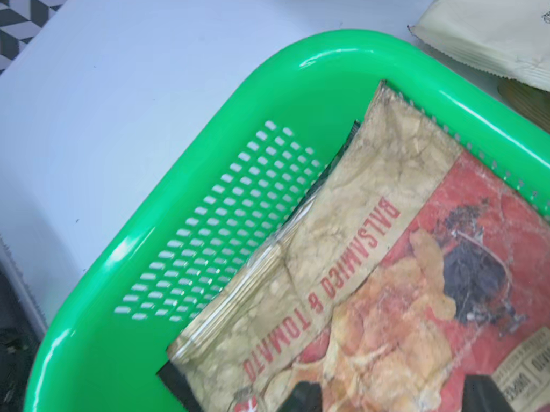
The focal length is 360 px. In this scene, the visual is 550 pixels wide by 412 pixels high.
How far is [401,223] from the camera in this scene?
182mm

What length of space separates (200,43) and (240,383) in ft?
0.940

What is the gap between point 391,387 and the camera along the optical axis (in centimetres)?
17.7

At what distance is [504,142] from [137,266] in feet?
0.639

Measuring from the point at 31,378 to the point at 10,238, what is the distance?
241 millimetres

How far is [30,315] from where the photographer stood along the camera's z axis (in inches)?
14.81

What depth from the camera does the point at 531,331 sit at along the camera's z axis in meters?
0.144

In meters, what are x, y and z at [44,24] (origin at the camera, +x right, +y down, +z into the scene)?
(-0.256, -0.198, 0.488)

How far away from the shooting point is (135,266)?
0.718 feet

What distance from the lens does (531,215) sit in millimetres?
141

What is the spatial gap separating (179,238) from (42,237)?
0.236m

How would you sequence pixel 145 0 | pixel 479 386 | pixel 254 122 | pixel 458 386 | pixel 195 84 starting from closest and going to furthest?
pixel 479 386 → pixel 458 386 → pixel 254 122 → pixel 195 84 → pixel 145 0

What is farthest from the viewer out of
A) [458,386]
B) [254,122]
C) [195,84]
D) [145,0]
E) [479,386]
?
[145,0]

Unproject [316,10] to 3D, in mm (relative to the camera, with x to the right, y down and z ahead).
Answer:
(38, -162, 312)

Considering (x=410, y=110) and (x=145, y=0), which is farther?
(x=145, y=0)

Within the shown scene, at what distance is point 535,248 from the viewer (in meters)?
0.142

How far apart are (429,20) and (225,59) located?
0.191 m

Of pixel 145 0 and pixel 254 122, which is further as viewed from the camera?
pixel 145 0

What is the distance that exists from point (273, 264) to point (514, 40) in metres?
0.206

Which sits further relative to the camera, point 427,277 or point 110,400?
point 110,400

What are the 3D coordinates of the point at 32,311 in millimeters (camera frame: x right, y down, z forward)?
(-199, 83, 377)

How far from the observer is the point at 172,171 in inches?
8.45

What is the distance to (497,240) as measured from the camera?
152 millimetres
